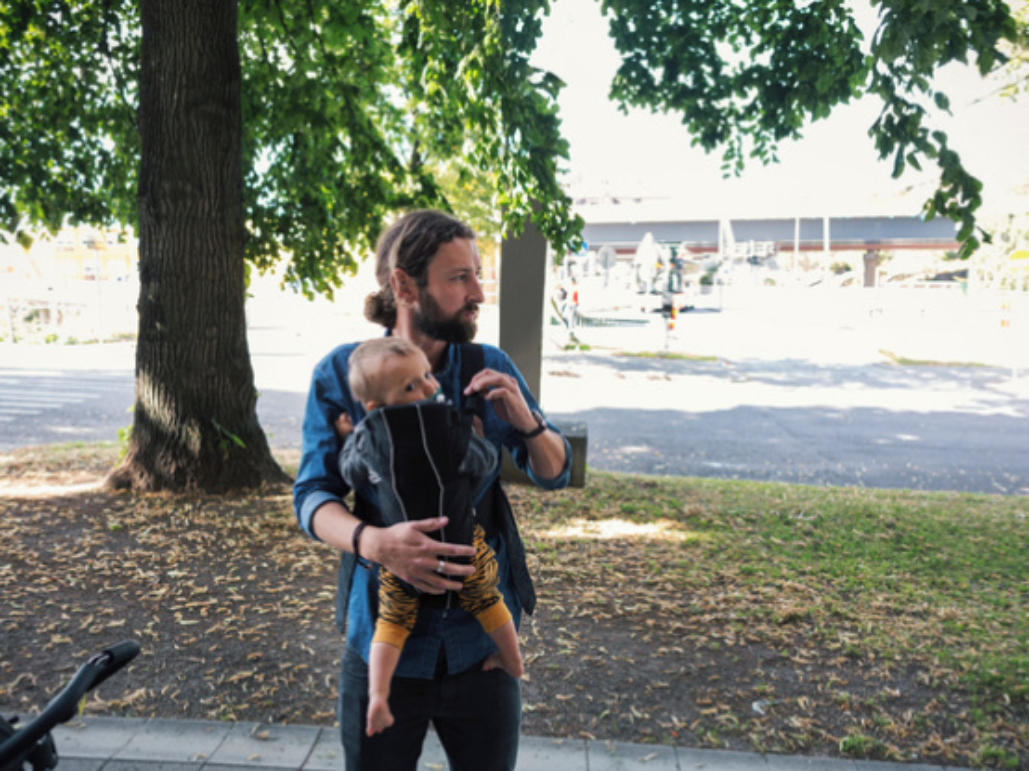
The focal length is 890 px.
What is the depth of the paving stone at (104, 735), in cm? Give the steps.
Opposite edges: (54, 732), (132, 737)
Real size ~ 33.1 cm
Apparent size = sqrt((132 - 54)**2 + (737 - 732)**2) = 78 px
Distance from the camera = focal length * real size / apparent size = 890 * 33.1 / 78 = 377.7 cm
